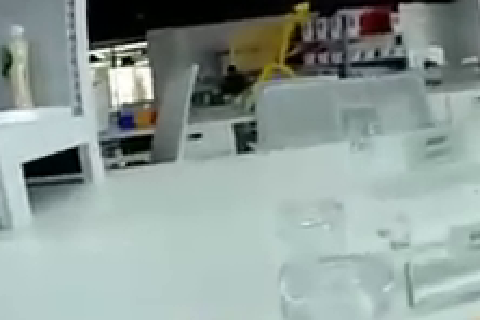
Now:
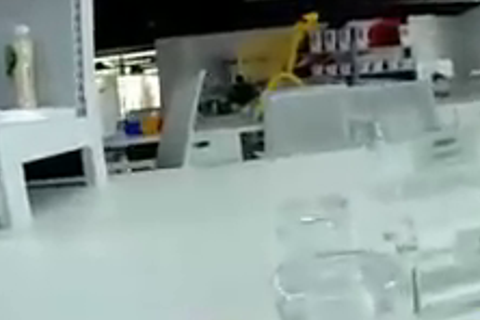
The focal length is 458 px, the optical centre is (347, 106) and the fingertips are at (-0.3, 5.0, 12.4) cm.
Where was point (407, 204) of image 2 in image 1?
[400, 202]
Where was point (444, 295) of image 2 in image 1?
[437, 287]
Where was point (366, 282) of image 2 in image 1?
[364, 285]
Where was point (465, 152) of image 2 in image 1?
[456, 150]
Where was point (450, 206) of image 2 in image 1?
[443, 202]
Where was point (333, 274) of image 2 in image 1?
[333, 279]
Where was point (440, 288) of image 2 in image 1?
[433, 280]
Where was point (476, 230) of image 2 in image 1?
[467, 226]
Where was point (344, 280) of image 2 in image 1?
[343, 284]
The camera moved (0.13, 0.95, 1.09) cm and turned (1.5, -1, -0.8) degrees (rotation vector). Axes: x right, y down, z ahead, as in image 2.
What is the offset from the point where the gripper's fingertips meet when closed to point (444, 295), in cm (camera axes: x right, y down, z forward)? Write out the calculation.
Same point in image 1: (437, 287)
Lens distortion: too large to triangulate
Depth by eye ≈ 27.1 cm
Right of the camera ≈ 6.2 cm
Down from the camera ≈ 12.1 cm
Offset = (right, down, depth) − fingertips = (6.2, 12.1, 27.1) − (-0.3, 5.0, 12.4) = (6.5, 7.1, 14.7) cm
Between the fingers? no
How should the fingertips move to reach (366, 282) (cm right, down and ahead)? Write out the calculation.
Same point in image 1: (364, 285)
Lens distortion: too large to triangulate
Depth by eye ≈ 13.4 cm
Right of the camera ≈ 0.6 cm
Down from the camera ≈ 5.4 cm
Offset = (right, down, depth) − fingertips = (0.6, 5.4, 13.4) − (-0.3, 5.0, 12.4) = (0.9, 0.4, 1.0) cm
Between the fingers? maybe
